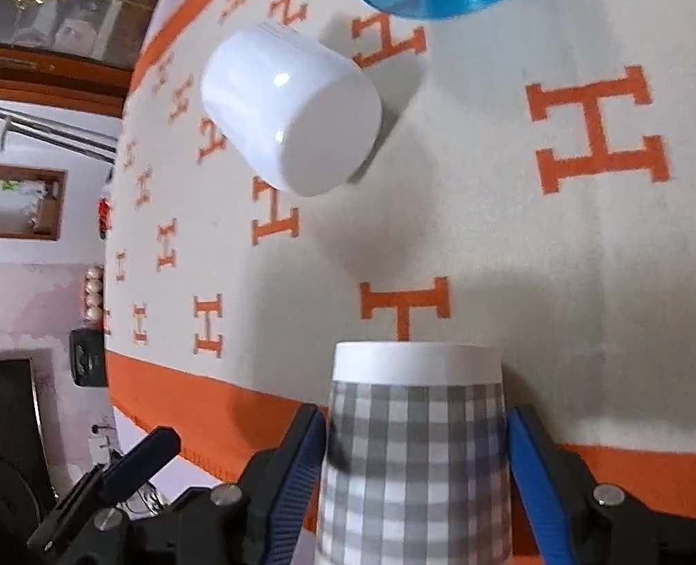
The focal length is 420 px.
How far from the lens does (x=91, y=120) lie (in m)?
1.20

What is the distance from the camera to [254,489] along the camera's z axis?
8.5cm

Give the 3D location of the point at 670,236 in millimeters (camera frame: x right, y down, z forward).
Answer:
(96, -16, 99)

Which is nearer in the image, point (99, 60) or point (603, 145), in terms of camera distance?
point (603, 145)

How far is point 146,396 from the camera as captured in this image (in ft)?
1.31

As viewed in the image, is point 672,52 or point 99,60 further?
point 99,60

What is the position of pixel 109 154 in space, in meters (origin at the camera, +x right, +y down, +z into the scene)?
(-0.896, -0.470, 1.323)

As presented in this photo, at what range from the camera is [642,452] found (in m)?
0.10

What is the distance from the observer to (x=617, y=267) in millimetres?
111

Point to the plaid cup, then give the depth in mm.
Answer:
(415, 491), 98 mm

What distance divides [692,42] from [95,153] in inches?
63.94

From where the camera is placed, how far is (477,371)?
0.364 ft

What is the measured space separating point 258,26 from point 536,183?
0.16 meters

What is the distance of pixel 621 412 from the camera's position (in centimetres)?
10.7

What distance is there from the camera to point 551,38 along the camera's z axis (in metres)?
0.13

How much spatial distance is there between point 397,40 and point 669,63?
0.412 ft

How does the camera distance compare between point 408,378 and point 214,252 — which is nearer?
point 408,378

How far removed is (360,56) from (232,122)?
74 mm
